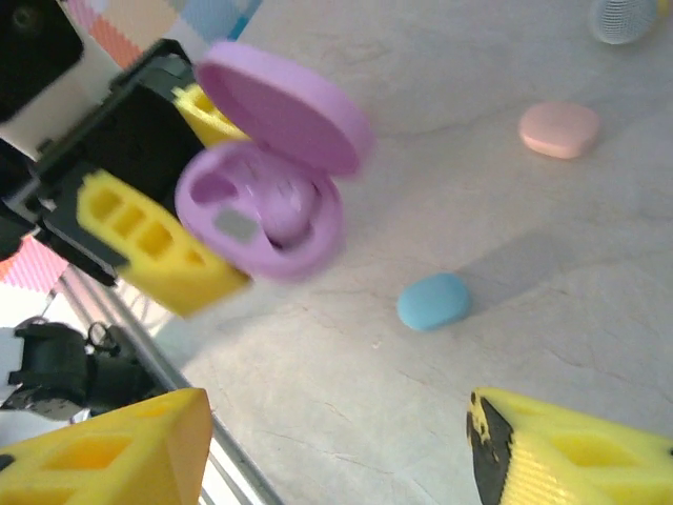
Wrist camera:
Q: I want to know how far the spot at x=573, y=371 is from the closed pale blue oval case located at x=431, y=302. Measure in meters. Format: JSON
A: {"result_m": 0.112}
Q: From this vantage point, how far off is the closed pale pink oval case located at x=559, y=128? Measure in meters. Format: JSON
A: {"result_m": 0.337}
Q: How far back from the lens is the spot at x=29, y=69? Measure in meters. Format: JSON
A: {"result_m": 0.127}
